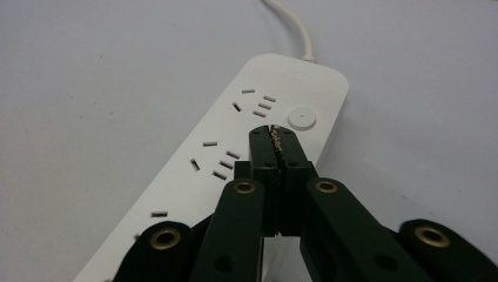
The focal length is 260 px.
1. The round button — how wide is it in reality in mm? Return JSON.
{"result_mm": 14}
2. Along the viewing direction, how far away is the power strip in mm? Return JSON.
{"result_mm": 129}
